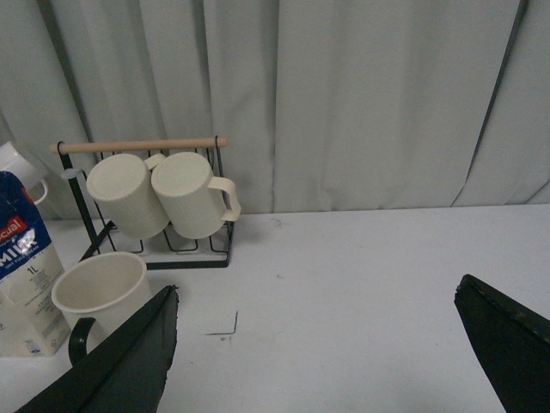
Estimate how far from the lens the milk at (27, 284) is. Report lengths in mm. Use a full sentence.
The depth of the milk at (27, 284) is 343 mm.
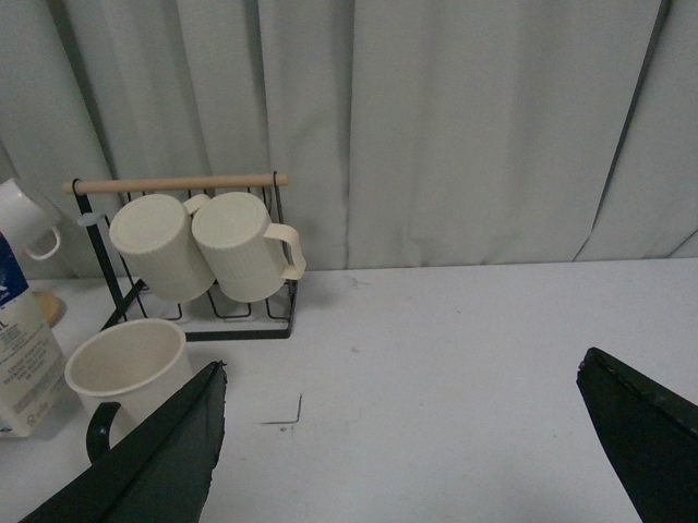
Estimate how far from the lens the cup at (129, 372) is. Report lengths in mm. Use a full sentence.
The depth of the cup at (129, 372) is 403 mm.
